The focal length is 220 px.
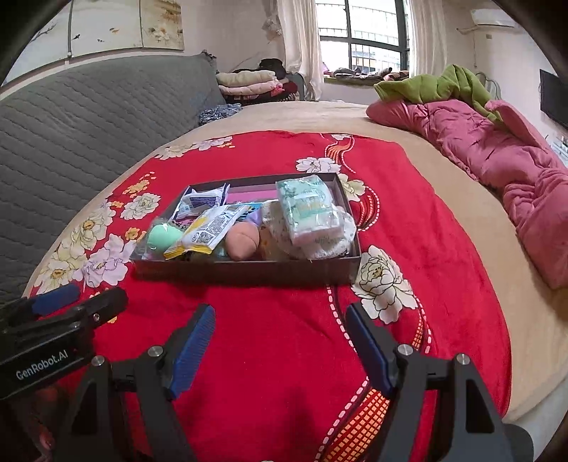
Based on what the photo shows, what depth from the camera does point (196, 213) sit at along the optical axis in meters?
0.361

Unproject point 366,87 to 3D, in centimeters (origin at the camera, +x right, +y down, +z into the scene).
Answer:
(106.9, -204.2, 206.0)

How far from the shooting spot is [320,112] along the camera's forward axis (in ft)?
3.456

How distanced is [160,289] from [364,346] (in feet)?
0.826

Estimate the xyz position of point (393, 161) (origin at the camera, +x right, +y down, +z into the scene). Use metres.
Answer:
(0.286, -0.224, 0.474)

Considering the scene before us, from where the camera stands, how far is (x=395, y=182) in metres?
0.396

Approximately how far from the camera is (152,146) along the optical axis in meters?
0.809

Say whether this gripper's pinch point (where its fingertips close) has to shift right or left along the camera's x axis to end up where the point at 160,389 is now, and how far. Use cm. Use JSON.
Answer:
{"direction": "left", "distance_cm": 4.2}

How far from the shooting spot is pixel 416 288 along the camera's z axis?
0.224 metres

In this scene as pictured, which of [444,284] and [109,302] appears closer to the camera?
[109,302]

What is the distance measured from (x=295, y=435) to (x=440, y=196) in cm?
49.2

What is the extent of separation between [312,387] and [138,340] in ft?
0.646

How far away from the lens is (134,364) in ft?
0.205

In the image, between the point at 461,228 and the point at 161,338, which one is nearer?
the point at 161,338

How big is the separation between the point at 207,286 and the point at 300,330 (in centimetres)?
12.1

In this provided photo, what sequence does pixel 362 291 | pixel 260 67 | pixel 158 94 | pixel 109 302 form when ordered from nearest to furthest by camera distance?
pixel 109 302, pixel 362 291, pixel 158 94, pixel 260 67

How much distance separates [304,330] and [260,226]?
130mm

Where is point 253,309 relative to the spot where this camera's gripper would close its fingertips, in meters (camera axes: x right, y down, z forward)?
(-0.032, 0.028, 0.095)

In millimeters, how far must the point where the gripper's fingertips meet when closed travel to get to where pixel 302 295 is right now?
102

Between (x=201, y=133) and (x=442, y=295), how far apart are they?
106.3 centimetres

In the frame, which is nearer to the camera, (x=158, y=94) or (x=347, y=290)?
(x=347, y=290)

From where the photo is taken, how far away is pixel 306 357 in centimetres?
18.3

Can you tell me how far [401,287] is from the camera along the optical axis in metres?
0.201

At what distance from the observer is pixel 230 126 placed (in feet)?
2.978

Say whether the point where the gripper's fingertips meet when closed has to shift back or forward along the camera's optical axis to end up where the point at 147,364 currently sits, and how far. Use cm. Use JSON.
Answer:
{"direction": "back", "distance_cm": 6.6}

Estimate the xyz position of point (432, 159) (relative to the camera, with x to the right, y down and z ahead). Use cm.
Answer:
(48.9, -29.0, 53.9)

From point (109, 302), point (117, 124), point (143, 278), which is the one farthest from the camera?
point (117, 124)
